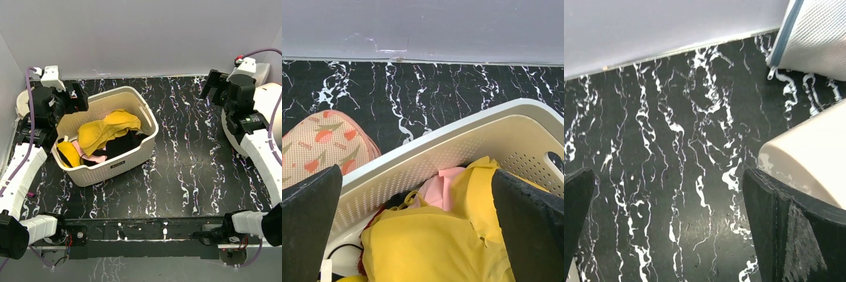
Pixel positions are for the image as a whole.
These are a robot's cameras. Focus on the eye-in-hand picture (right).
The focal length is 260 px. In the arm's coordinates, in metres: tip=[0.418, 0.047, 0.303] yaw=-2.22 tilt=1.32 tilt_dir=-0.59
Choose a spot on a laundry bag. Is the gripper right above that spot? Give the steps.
Laundry bag: at (838, 35)
Spot straight below the gripper: (712, 228)
Error right in the image ≈ 0.200 m
Error up in the image ≈ 0.234 m
Image right, in the arm's axes = (cos(yaw), sin(yaw)) = (cos(-2.22), sin(-2.22)) = (-0.605, -0.797)
Image up, in the arm's axes = (-sin(yaw), cos(yaw)) = (0.797, -0.605)
Move = error right × image right + error up × image up = 0.200 × (-0.605, -0.797) + 0.234 × (0.797, -0.605) = (0.065, -0.301) m
Target = tip + move = (0.418, 0.047) + (0.065, -0.301) = (0.483, -0.254) m
Distance to move = √(0.065² + (-0.301)²) = 0.308 m
Lined up (within 0.02 m)? 0.308 ≥ 0.02, so no
